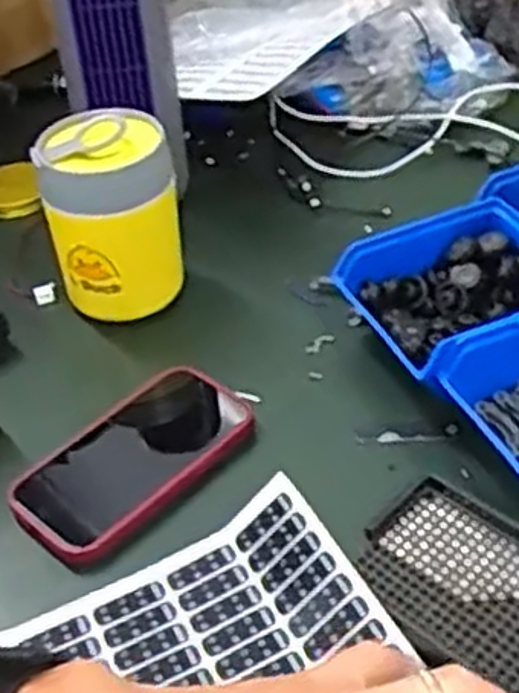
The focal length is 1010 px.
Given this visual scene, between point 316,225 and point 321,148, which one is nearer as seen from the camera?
point 316,225

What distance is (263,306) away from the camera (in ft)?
2.502

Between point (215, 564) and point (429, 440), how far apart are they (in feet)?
0.522

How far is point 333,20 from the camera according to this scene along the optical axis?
894 millimetres

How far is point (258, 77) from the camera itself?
83.8 centimetres

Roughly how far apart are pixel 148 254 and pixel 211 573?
24.1 cm

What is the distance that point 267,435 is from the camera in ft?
2.113

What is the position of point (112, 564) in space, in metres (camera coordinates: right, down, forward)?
(-0.084, 0.124, 0.579)

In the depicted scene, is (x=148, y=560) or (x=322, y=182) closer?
(x=148, y=560)

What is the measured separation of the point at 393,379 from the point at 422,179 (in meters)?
0.258

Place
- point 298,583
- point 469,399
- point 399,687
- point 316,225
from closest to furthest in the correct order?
point 399,687, point 298,583, point 469,399, point 316,225

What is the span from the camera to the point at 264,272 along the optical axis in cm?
78.9

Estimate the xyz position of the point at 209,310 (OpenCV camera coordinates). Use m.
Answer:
(-0.038, -0.028, 0.773)

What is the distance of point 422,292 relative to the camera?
0.702 m

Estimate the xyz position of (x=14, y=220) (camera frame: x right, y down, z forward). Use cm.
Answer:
(-21.6, -11.1, 87.8)

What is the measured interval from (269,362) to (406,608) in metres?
0.235

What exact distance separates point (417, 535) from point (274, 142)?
475 mm

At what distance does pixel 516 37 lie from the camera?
95.7 cm

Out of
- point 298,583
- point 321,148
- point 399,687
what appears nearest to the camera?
point 399,687

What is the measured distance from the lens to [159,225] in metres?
0.687

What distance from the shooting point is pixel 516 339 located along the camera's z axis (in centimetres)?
61.5

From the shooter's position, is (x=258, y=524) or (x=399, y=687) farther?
(x=258, y=524)

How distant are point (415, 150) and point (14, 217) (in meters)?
0.355
